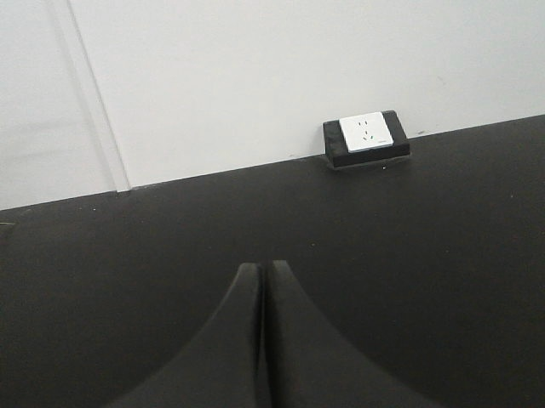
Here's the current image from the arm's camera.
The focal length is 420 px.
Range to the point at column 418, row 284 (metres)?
0.457 meters
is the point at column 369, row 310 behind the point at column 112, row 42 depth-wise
no
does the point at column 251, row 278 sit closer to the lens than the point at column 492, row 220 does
yes
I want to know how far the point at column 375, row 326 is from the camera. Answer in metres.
0.410 meters
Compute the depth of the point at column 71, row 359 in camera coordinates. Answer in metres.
0.431 meters
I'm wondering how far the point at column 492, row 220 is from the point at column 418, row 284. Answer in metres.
0.168 meters
